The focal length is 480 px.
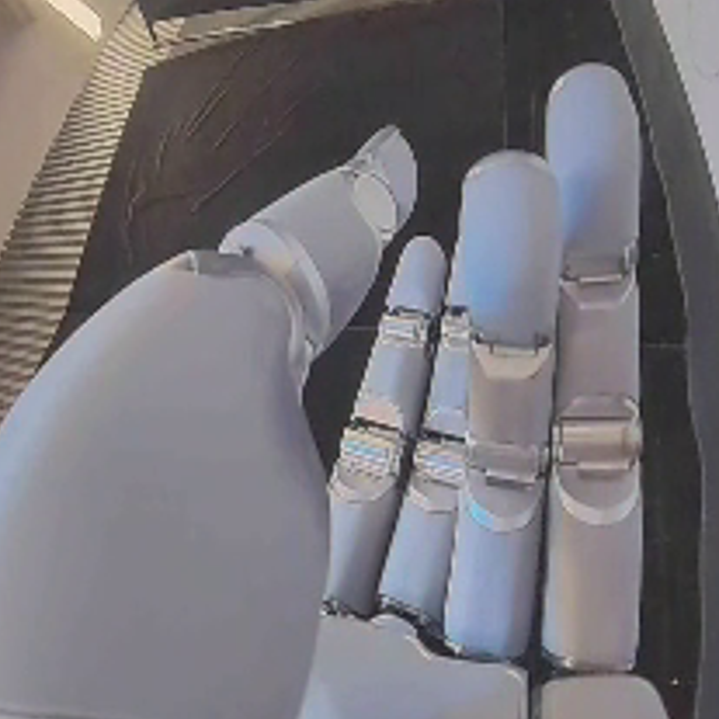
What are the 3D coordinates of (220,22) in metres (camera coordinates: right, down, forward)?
(-0.396, -0.819, 1.246)

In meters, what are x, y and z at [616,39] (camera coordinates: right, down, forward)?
(0.569, -0.532, 0.864)

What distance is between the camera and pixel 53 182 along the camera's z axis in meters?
1.195

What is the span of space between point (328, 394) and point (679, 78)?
0.588 m

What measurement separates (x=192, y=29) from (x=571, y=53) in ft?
3.574

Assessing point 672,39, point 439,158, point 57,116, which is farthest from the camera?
point 57,116

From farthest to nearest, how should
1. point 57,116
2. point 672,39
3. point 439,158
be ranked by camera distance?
point 57,116, point 439,158, point 672,39

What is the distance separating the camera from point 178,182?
3.388ft

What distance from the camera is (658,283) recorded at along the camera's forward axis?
742 mm

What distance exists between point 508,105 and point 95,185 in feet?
3.443

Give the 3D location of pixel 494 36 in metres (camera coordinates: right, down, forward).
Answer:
(0.314, -0.560, 0.941)

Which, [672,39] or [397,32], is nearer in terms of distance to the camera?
[672,39]

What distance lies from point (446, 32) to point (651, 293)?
627 millimetres

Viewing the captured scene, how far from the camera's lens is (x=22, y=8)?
1502mm

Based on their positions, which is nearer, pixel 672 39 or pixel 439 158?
pixel 672 39

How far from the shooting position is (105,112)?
1249 millimetres

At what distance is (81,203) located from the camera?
1118mm

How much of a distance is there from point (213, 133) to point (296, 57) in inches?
10.27

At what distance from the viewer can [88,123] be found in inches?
49.57

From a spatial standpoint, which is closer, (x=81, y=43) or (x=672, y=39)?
(x=672, y=39)

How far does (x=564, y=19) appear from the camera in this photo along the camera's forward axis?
3.001 feet

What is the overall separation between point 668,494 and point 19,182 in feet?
5.903

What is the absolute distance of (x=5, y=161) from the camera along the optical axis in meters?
1.277
